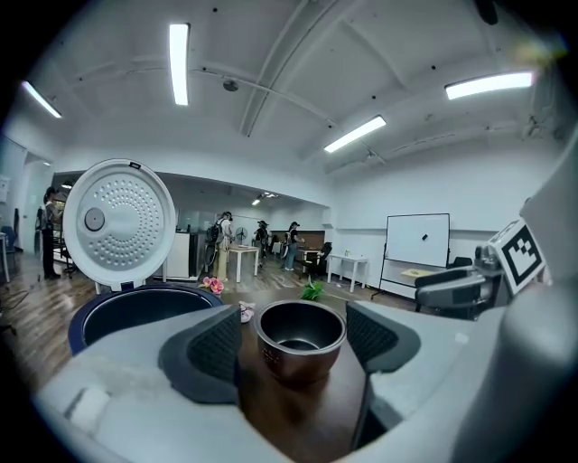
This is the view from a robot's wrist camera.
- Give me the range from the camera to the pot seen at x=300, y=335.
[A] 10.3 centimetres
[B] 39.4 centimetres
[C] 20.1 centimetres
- B
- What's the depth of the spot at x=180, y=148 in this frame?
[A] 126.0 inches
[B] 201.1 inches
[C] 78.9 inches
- C
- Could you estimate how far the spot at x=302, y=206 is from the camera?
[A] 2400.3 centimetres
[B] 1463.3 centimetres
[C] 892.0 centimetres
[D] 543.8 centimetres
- D
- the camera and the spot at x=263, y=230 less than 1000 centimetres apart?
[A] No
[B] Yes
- B
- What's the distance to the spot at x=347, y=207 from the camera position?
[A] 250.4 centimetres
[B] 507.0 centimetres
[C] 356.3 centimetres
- C
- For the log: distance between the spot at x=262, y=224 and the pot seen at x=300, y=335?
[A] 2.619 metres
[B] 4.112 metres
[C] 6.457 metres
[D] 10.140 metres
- B
